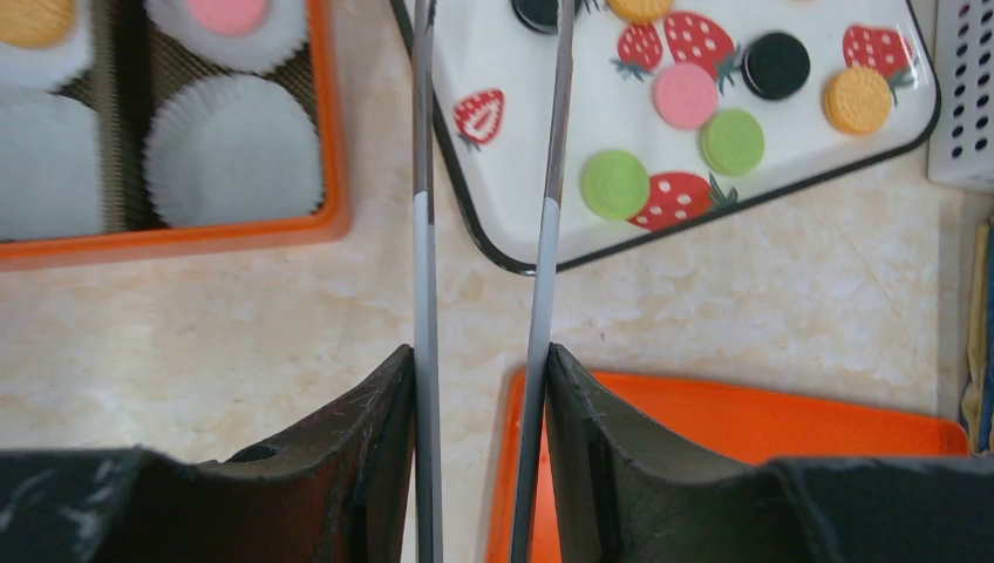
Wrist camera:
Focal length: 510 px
If someone named the wrong side of the orange cookie at 42,26 for the pink cookie at 685,93 from the camera's view, which side would the error say: right or left? Format: JSON
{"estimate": "left"}
A vertical line starts at the photo's centre and slides sideways. To reach a side edge without ever crossing the black disc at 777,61, which way should it slide, right or left? Format: JSON
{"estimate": "left"}
Of the left or right border of the picture, which does the orange cookie at 42,26 sit away from? Format: JSON
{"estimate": "right"}
